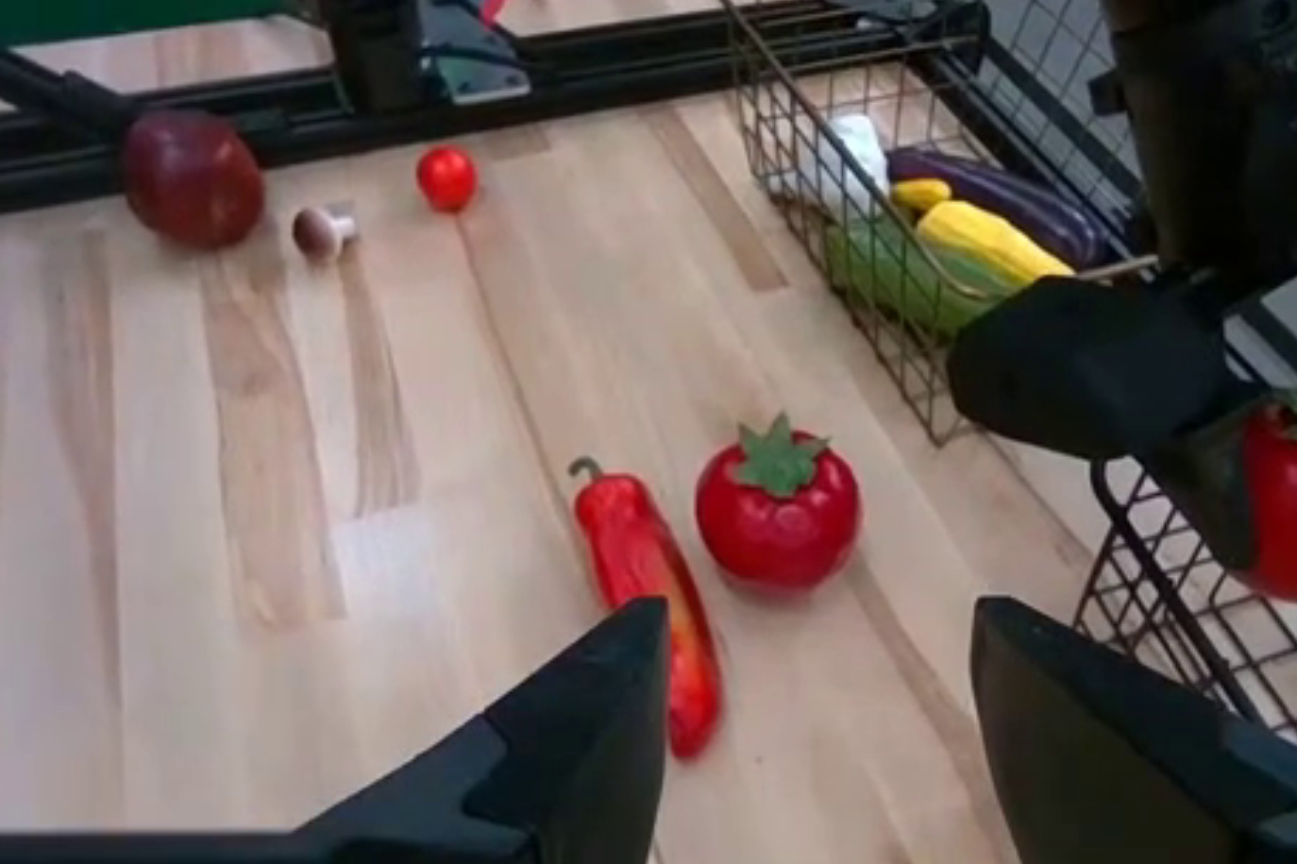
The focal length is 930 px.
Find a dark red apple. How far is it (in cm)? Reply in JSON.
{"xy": [191, 174], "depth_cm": 47.6}
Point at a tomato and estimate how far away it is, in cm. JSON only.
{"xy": [777, 499], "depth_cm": 36.2}
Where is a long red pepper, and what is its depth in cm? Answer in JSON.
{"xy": [638, 565], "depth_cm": 37.1}
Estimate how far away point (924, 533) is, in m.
0.431
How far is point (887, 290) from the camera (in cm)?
49.0
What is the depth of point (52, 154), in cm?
52.5
